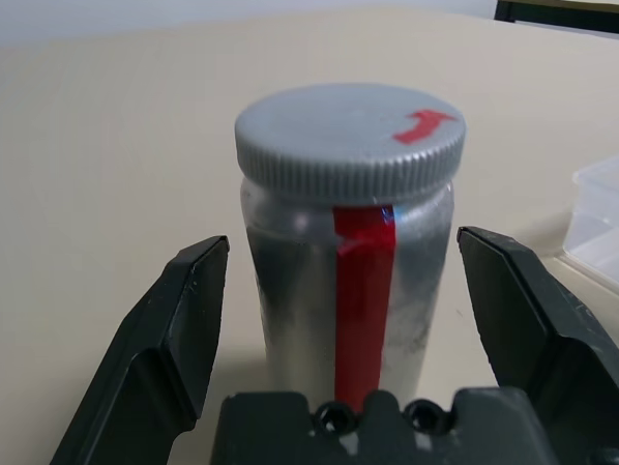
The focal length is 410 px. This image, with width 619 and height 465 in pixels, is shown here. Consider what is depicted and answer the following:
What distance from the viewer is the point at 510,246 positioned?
0.100 metres

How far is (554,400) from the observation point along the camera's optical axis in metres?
0.078

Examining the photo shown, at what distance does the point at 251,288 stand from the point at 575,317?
140mm

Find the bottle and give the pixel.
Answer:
(349,282)

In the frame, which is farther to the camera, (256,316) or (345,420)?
(256,316)

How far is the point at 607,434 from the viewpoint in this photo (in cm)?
6.7

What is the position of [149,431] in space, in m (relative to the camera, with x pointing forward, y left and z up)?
(0.077, 0.030, -0.038)

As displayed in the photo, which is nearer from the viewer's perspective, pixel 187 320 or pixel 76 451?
pixel 76 451

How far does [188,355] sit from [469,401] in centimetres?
5.7

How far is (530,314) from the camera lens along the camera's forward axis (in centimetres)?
8.2

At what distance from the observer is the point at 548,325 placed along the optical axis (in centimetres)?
7.7

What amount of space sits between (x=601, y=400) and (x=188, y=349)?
0.257 ft

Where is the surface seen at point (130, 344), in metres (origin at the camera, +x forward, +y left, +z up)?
(0.077, 0.034, -0.021)

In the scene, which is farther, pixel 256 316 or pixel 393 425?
pixel 256 316

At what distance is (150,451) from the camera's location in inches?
3.04

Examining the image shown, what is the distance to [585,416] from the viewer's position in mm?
71

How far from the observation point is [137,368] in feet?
0.246
